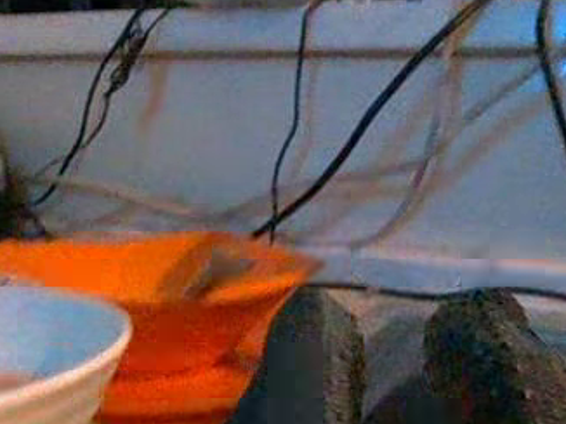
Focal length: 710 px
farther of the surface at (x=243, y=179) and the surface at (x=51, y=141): the surface at (x=51, y=141)
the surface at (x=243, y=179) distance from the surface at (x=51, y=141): 0.219 metres
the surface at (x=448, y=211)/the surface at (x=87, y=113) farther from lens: the surface at (x=87, y=113)
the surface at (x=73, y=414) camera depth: 0.193 metres
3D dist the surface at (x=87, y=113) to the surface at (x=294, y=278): 0.383 metres
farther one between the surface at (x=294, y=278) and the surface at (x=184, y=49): the surface at (x=184, y=49)
